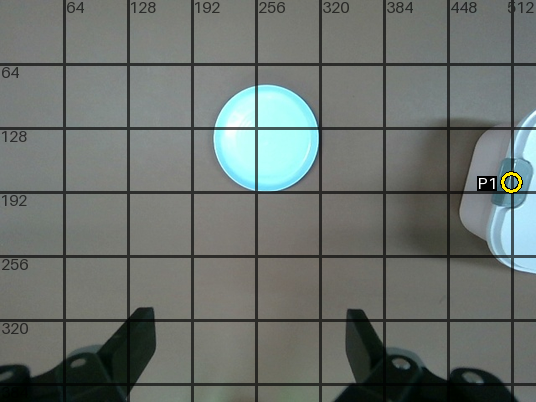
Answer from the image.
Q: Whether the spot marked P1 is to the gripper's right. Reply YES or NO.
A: YES
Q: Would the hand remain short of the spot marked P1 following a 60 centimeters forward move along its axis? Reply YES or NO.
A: NO
